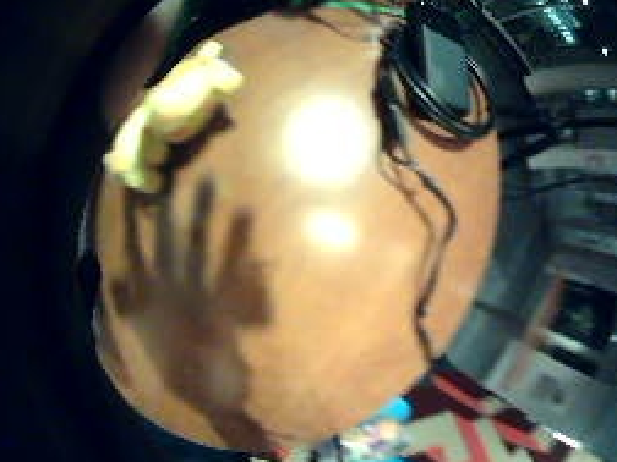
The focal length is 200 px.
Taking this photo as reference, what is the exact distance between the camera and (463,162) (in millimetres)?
168

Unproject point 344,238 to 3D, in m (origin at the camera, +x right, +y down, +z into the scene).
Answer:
(0.029, 0.006, 0.161)

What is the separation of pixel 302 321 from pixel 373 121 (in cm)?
18.5

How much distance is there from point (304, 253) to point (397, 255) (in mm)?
85

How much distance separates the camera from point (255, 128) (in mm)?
141

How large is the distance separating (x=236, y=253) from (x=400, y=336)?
7.34 inches

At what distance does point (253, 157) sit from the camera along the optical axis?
14.4 cm

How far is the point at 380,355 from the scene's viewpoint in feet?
0.61

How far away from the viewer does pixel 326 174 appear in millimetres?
152

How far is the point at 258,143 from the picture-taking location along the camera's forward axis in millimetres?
143

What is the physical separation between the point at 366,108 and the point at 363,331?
20.8 centimetres

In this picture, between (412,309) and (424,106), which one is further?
(412,309)

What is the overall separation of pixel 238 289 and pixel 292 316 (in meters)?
0.05

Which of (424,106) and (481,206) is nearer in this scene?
(424,106)

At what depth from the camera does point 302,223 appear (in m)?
0.15

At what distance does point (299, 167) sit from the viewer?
149mm

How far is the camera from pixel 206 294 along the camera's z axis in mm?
153

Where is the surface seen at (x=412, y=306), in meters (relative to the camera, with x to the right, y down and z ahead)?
(0.106, 0.082, 0.182)

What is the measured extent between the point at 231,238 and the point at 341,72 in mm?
166

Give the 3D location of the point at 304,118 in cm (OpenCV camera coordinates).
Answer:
(-0.8, -8.8, 14.4)
